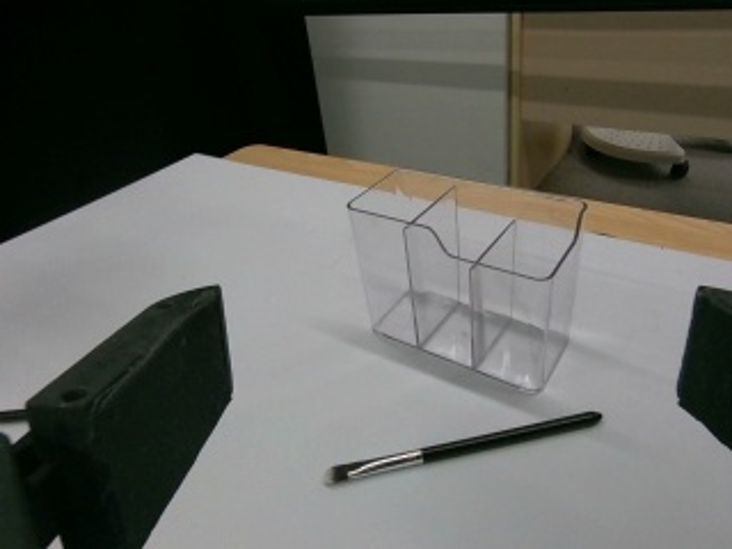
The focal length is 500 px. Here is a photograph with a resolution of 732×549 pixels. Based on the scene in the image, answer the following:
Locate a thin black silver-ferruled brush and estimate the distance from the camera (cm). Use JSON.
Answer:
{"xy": [463, 444], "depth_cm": 26.3}

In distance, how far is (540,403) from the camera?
28.1cm

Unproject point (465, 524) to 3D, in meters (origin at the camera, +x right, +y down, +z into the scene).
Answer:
(0.048, 0.119, 0.232)

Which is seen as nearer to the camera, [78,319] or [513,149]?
[78,319]

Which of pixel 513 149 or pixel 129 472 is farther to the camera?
pixel 513 149

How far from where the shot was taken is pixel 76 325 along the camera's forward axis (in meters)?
0.419

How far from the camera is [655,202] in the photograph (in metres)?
1.568

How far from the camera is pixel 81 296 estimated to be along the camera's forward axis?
1.492ft

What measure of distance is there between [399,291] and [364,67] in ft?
5.025

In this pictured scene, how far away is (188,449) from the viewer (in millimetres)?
80

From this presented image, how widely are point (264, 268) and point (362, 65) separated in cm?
140.9

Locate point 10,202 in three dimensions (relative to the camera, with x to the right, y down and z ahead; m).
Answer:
(-0.799, -0.163, 1.189)

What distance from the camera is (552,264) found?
0.287 metres

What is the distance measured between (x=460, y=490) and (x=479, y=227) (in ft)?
0.508

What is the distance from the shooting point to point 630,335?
312 mm

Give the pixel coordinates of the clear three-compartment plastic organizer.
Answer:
(470,284)

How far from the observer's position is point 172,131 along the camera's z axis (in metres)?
1.504

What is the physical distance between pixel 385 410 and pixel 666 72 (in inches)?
51.27

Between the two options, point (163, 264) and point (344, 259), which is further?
point (163, 264)
